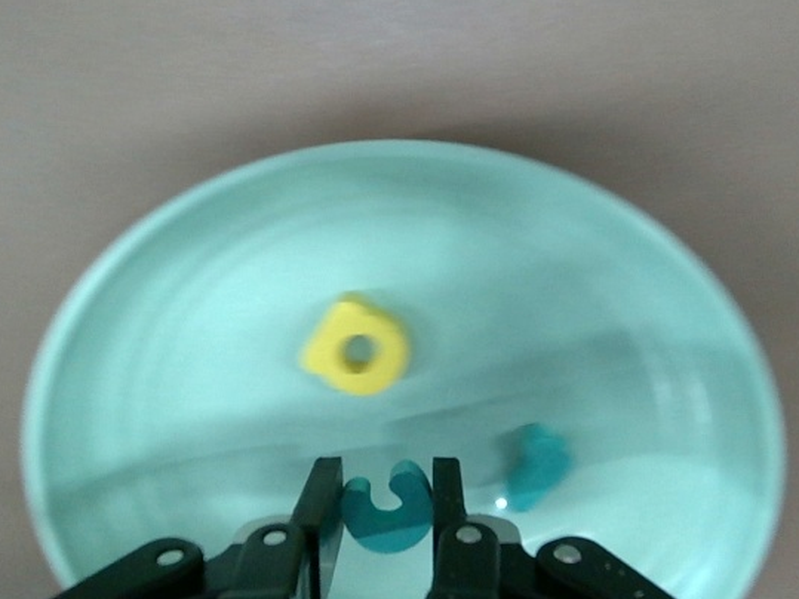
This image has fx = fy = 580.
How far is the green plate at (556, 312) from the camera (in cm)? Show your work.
Physical span: about 17.7 cm
Edges: (41, 350), (775, 392)
Apparent span = sqrt((775 - 41)^2 + (392 - 350)^2) = 735 px
Distance = focal length * physical span / apparent span = 580 * 17.7 / 735 = 14.0 cm
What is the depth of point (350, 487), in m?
0.148
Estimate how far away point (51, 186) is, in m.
0.150
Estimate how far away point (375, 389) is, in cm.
15.5
